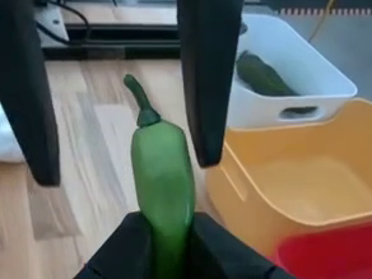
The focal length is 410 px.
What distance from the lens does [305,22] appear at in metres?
3.400

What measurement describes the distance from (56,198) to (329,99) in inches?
11.55

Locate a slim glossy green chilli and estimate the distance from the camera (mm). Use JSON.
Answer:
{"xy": [160, 205], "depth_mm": 99}

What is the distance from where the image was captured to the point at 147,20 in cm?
68.1

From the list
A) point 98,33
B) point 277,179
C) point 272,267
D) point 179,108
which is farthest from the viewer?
point 98,33

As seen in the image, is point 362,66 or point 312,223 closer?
point 312,223

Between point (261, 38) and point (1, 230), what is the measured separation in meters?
0.437

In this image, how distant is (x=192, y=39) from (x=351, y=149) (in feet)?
1.372

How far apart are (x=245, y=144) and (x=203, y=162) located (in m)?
0.331

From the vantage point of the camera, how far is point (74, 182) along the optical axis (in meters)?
0.383

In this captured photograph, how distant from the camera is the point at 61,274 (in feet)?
1.002

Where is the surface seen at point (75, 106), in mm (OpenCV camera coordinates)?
(-131, -39, 479)

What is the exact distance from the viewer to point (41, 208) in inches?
13.79

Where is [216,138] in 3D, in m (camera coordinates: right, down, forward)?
(0.007, 0.000, 0.106)

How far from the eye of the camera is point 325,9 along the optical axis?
3733mm

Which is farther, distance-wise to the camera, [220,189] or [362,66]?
[362,66]

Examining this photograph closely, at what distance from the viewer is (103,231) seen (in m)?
0.347

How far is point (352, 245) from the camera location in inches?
13.58
